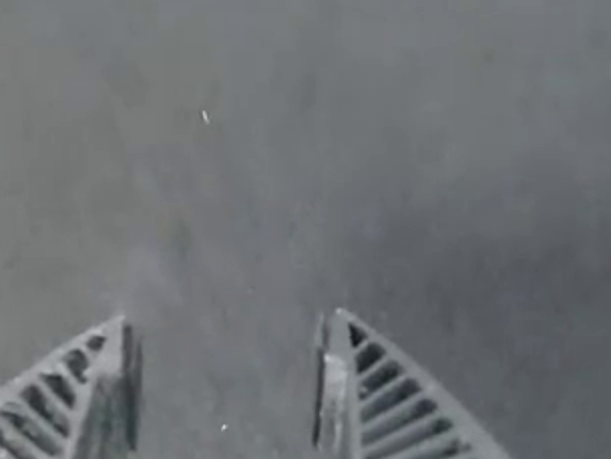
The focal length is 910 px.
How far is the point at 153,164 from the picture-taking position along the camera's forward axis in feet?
0.739

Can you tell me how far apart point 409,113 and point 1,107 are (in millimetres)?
106

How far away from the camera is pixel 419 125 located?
22.4cm

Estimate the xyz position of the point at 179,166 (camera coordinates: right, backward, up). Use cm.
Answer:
(-3.1, -22.5, 1.6)

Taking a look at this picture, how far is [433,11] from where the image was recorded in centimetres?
23.5

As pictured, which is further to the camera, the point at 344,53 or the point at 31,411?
the point at 344,53

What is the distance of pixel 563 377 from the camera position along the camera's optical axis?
202mm

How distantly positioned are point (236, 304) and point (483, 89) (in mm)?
80

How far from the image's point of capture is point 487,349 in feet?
0.672

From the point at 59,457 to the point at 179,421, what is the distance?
101mm

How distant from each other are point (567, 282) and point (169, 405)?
93mm

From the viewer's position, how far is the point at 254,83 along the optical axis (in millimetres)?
231

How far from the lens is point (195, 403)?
20.4cm

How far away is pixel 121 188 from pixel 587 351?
0.114 meters

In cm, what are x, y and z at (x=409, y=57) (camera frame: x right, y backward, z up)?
(2.6, -23.1, 4.3)

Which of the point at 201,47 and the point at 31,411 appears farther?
the point at 201,47

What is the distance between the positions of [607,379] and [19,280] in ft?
0.444

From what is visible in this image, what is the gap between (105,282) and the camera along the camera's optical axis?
0.705ft

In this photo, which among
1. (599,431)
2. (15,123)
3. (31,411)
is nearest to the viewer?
(31,411)

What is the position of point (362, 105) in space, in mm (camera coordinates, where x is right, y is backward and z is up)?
(14, -227, 31)

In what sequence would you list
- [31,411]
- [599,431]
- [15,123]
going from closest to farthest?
[31,411], [599,431], [15,123]

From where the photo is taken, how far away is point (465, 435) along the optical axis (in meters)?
0.108
